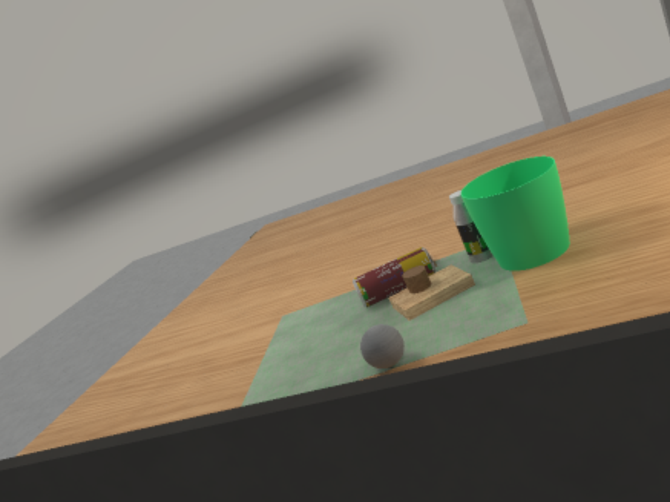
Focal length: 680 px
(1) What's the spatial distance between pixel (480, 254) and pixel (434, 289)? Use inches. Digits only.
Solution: 5
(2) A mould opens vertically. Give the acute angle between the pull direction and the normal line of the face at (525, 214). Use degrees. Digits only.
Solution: 84
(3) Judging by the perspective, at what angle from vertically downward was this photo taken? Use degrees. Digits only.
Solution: 74
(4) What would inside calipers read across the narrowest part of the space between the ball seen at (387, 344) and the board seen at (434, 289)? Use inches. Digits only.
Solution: 4
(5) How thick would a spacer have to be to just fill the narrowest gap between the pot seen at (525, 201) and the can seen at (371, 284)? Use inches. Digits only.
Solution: 4
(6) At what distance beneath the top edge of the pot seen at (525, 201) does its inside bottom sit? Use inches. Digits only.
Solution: 5
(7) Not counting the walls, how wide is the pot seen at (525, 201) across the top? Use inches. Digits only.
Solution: 6
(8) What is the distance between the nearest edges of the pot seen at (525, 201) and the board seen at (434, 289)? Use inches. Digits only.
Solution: 2
